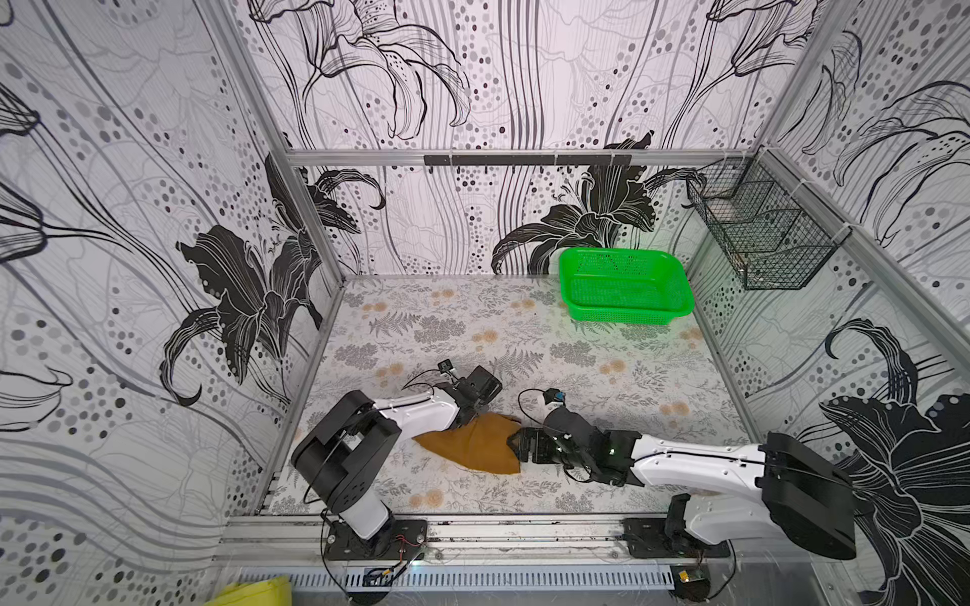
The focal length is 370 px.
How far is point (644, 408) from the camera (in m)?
0.940
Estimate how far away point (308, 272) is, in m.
1.103
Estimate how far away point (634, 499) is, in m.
0.803
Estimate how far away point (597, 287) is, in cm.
120.5
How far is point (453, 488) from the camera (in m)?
0.822
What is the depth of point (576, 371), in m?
1.013
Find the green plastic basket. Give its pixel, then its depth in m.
(616, 285), 1.214 m
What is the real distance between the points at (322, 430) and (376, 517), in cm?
23.6
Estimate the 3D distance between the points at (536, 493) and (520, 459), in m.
0.148
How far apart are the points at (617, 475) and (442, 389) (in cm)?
32.7
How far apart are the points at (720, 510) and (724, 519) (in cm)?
1.7
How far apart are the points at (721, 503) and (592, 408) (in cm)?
37.8
